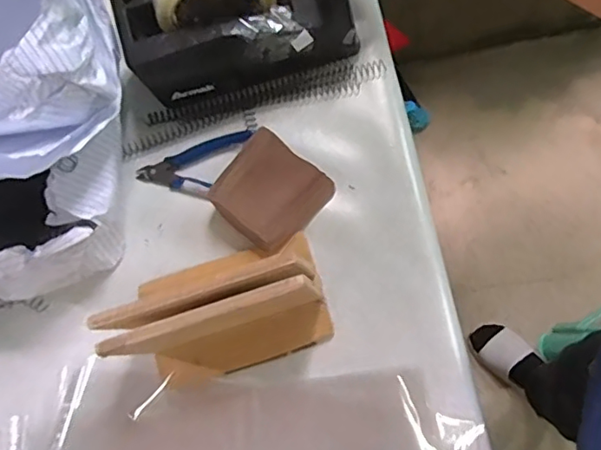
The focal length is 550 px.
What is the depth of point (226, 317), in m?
0.40
